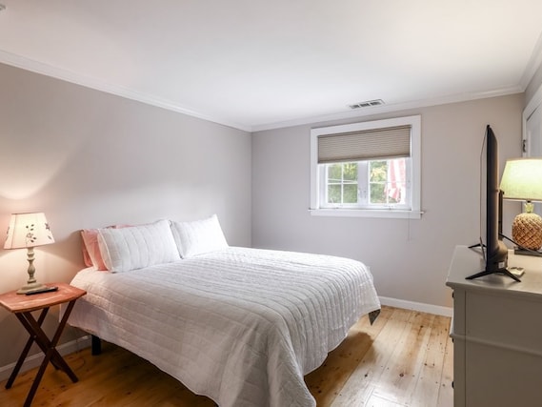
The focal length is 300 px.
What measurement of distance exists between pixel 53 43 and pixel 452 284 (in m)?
2.82

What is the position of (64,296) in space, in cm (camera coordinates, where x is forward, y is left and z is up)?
(214, 144, -65)

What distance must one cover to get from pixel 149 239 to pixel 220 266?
0.73 meters

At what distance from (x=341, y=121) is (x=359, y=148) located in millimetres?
434

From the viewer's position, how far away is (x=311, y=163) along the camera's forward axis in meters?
4.15

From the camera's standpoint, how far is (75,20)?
187cm

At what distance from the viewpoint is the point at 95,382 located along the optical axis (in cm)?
220

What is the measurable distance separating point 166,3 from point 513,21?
2.08 meters

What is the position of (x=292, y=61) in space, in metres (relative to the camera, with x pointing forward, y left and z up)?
(2.40, -0.17, 1.12)

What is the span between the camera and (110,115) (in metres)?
2.97

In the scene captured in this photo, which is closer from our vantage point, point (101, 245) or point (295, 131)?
point (101, 245)

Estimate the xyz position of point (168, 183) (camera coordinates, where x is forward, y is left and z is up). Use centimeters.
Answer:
(351, 118, 23)

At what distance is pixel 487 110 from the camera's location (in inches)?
121

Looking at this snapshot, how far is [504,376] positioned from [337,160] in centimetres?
309

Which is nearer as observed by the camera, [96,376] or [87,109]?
[96,376]

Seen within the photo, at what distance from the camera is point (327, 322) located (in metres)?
2.05

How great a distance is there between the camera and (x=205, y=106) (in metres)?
3.62

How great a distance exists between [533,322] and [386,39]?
184cm

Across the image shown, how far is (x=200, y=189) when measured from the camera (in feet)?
12.8

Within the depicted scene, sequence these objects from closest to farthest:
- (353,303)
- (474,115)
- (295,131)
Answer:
(353,303) → (474,115) → (295,131)

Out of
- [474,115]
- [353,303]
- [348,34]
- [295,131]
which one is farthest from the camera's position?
[295,131]

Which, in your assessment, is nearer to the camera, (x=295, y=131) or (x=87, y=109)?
(x=87, y=109)

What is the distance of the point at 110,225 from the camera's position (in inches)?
116
